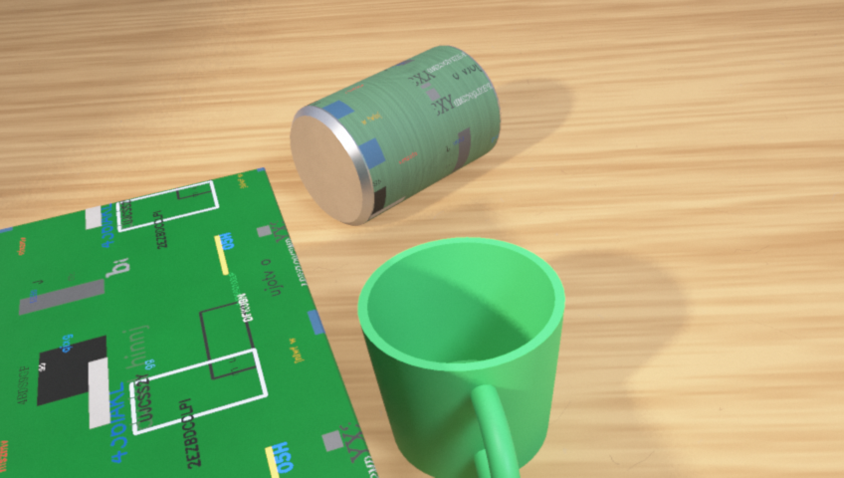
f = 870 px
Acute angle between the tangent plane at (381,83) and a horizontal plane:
2 deg
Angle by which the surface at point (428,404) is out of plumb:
5 deg
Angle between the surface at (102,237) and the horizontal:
0 deg
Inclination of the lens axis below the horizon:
35 deg
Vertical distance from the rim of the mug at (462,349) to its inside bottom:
0.063 metres
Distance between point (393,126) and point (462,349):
0.140 metres
